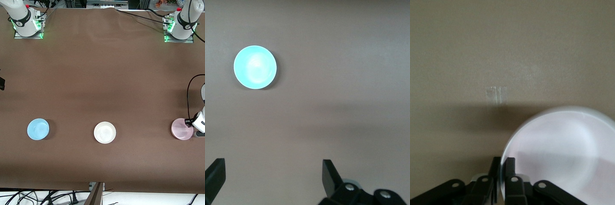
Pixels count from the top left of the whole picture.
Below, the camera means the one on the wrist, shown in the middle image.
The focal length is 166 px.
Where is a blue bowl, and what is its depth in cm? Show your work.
Position in the image: (254, 66)
Endpoints: (233, 67), (277, 67)
Size in pixels = 277 - 233 = 44 px
True size ≈ 12.2 cm
Distance from the camera = focal length · true size / size in pixels = 166 · 12.2 / 44 = 46.0 cm
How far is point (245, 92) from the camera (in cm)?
51.5
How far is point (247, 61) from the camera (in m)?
0.490
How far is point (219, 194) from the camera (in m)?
0.571
